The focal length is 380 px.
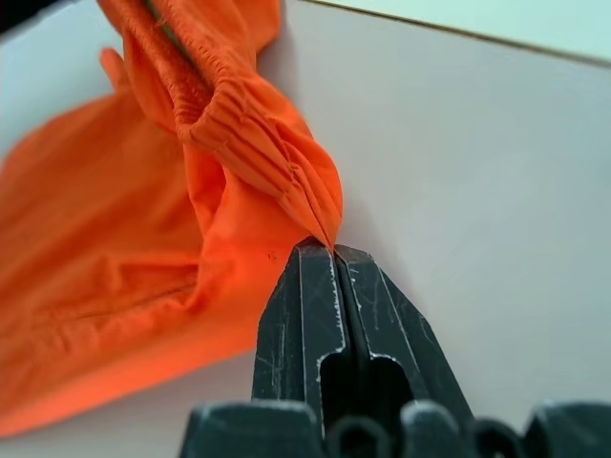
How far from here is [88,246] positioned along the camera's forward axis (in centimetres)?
21.2

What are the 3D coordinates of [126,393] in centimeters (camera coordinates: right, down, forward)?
(-7.9, 7.5, 16.9)

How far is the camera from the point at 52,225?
22.8 cm

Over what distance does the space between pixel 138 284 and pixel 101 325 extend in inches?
1.00

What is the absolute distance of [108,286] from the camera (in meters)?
0.19

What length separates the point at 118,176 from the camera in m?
0.24

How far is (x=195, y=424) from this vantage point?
4.6cm

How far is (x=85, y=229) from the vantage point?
0.22m

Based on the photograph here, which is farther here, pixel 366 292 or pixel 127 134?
pixel 127 134

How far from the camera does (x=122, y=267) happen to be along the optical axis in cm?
19.5

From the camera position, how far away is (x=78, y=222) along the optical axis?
8.70 inches

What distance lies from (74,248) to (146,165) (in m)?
0.06

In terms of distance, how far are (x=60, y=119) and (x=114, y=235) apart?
0.14m

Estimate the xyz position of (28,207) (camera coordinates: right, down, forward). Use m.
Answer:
(-0.183, -0.014, 0.250)

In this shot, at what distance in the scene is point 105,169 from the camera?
24.6 centimetres

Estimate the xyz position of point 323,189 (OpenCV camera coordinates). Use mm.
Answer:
(6, -10, 94)

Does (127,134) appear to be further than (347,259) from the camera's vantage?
Yes

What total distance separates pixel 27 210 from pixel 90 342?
0.13 m

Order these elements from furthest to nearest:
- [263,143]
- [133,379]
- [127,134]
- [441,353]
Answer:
[127,134]
[133,379]
[263,143]
[441,353]

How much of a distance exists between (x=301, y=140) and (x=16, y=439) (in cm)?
19.7

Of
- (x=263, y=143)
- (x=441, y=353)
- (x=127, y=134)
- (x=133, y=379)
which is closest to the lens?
(x=441, y=353)

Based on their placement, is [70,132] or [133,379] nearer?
[133,379]

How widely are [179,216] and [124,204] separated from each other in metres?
0.04
